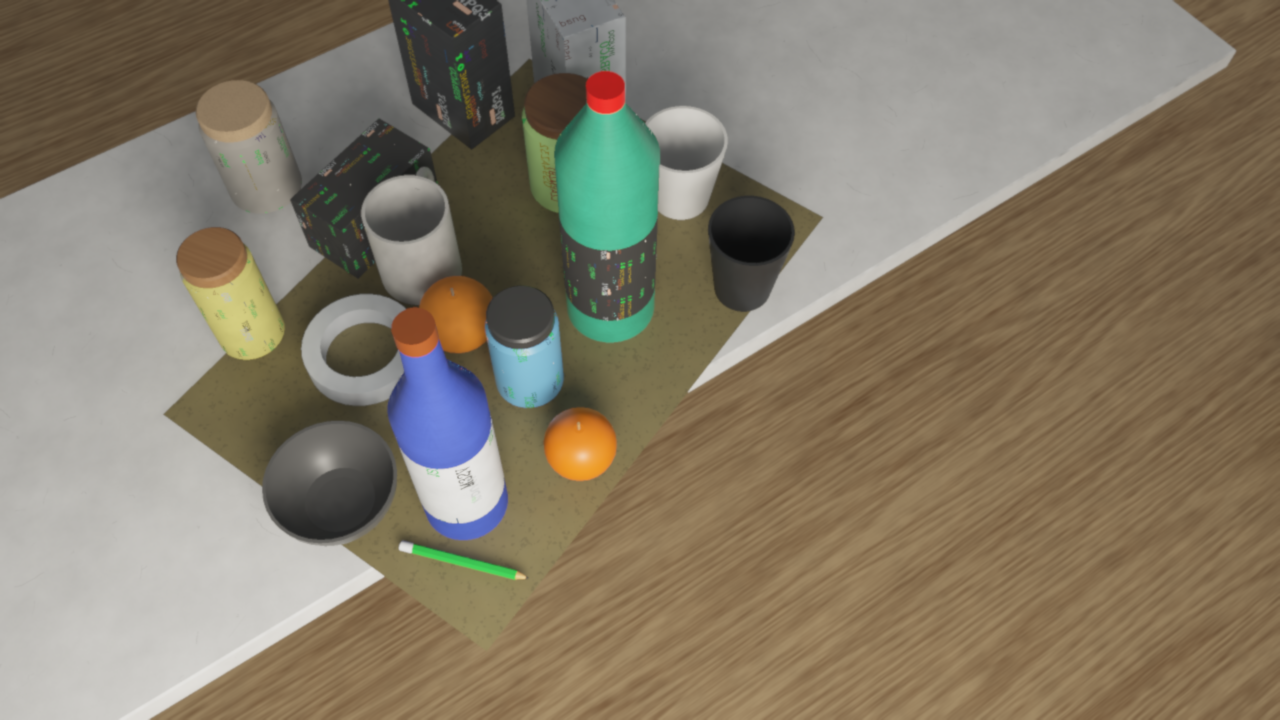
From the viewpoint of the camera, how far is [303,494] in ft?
3.426

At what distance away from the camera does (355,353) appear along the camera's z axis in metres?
1.127

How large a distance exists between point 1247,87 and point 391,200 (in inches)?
87.21

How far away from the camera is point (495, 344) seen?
39.86 inches

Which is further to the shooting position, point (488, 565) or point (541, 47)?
point (541, 47)

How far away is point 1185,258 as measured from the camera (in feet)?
7.708

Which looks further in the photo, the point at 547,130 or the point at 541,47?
the point at 541,47

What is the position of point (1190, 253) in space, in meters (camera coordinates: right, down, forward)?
(1.122, -0.217, 2.356)

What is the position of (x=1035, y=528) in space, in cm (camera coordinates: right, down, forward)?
(70.2, 29.9, 205.1)

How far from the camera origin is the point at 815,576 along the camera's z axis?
200.2cm

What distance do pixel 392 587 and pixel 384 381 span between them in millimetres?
992

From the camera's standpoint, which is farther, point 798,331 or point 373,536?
point 798,331

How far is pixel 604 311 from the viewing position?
108.7cm

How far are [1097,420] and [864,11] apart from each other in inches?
44.03

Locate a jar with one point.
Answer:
(248, 146)

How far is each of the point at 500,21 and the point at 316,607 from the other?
59.1 cm

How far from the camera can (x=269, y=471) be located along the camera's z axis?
3.324ft

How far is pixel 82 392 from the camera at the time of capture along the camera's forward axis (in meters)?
1.103
